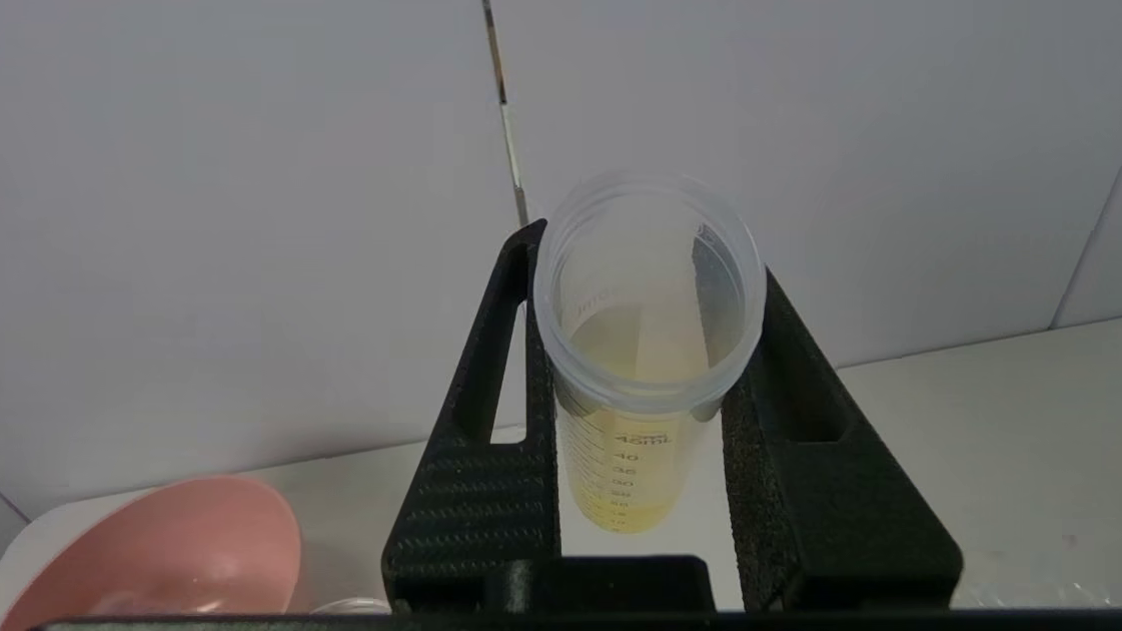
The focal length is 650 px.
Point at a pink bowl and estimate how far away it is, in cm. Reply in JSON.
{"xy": [192, 552], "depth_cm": 39.2}
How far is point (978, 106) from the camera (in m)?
0.38
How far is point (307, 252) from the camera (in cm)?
38.1
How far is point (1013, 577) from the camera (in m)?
0.36
